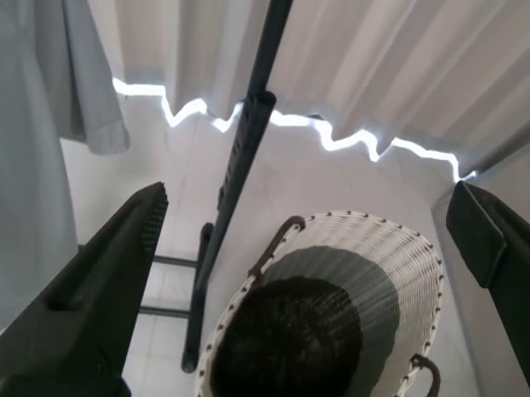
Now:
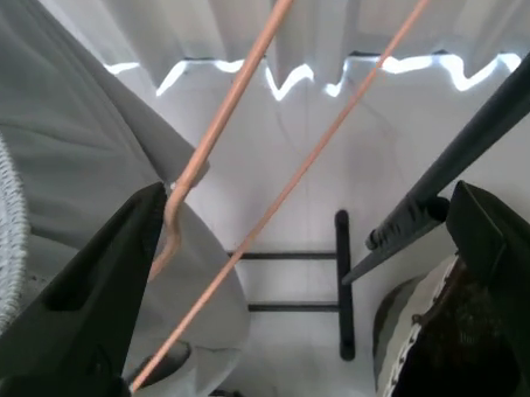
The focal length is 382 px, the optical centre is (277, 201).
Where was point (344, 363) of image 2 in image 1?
[184, 375]
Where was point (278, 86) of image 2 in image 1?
[173, 113]
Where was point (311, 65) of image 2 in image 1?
[205, 101]
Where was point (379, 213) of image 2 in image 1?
[245, 234]
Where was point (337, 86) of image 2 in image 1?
[226, 124]
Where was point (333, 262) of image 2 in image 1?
[191, 270]
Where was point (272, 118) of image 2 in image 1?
[160, 136]
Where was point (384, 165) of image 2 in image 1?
[256, 194]
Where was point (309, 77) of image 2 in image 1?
[202, 111]
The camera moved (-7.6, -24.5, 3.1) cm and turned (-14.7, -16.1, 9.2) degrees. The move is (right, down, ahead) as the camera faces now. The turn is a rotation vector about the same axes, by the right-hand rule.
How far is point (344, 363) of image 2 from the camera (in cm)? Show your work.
In image 1: (184, 375)
Lens distortion: small
Corrected for the turn = (184, 375) rotated by (14.7, 16.1, -9.2) degrees = (315, 268)
Shift in y = 268 − 363 = -95 px
Pixels from centre = 268 − 201 = 67 px
Depth = (focal length × move down − pixels from centre × move ahead) / shift = (382 × (-24.5) − 67 × 3.1) / (-95) = (-9359 − 207.7) / (-95) = -9566.7 / (-95) = 100.7 cm
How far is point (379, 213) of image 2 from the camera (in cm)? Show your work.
In image 1: (245, 234)
Lens distortion: small
Corrected for the turn = (245, 234) rotated by (14.7, 16.1, -9.2) degrees = (352, 131)
Shift in y = 131 − 213 = -82 px
Pixels from centre = 131 − 201 = -70 px
Depth = (focal length × move down − pixels from centre × move ahead) / shift = (382 × (-24.5) − (-70) × 3.1) / (-82) = (-9359 − (-217)) / (-82) = -9142 / (-82) = 111.5 cm
